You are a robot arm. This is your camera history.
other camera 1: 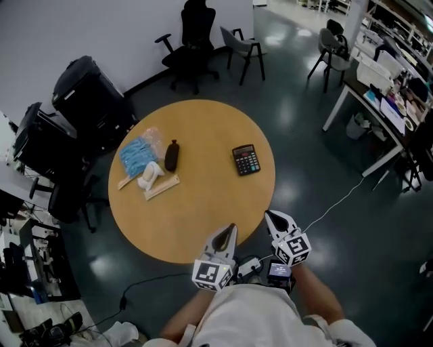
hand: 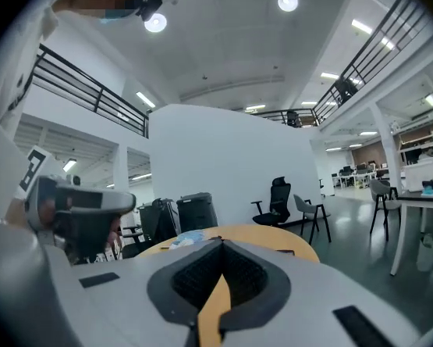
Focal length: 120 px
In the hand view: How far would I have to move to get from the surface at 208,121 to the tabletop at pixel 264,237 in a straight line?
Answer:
2.54 m
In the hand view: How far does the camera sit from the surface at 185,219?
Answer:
1.76 m
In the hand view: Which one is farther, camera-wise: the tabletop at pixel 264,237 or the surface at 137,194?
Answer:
the surface at 137,194
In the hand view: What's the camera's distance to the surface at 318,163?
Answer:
3.80 m
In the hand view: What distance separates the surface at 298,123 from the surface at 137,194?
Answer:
7.54 m
